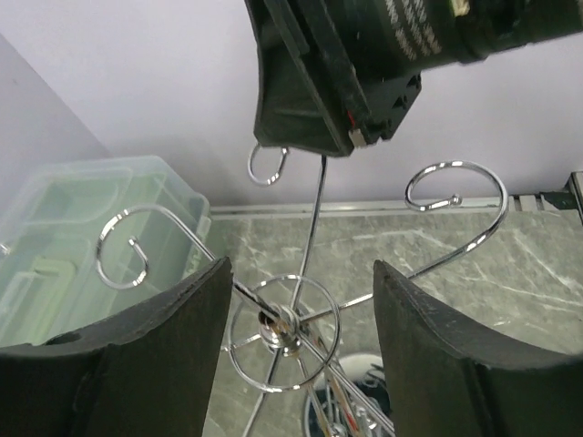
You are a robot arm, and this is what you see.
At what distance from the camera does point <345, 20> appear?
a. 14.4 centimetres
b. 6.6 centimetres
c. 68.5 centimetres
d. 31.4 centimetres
a
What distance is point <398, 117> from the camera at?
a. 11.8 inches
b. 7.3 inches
b
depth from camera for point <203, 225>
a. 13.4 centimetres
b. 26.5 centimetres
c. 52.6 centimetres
c
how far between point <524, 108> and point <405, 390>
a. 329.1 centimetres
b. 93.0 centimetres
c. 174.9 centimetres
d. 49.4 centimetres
d
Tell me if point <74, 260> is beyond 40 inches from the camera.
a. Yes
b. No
b
